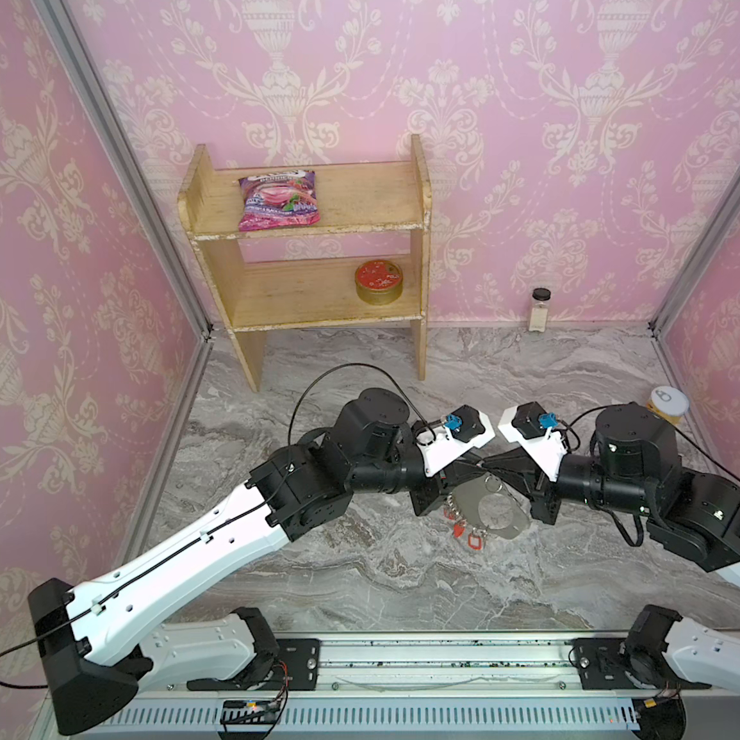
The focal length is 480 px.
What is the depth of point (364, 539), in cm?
88.0
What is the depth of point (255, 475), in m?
0.475
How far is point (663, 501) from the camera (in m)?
0.477
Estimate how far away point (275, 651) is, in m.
0.677
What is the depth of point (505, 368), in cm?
114.8
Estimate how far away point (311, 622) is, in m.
0.790
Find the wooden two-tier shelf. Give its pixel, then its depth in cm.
(255, 298), 99.0 cm
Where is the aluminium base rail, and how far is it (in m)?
(321, 662), 0.765 m
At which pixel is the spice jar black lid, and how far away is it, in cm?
(540, 296), 117.3 cm
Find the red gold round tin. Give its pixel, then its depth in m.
(378, 283), 0.965 m
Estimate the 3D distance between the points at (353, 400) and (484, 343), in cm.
76.8
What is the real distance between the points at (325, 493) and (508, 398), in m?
0.699
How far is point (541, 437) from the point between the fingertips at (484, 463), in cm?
12.9
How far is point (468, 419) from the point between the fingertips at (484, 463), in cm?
14.0
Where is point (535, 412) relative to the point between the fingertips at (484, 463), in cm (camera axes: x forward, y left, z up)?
-11.0, -3.8, 7.8
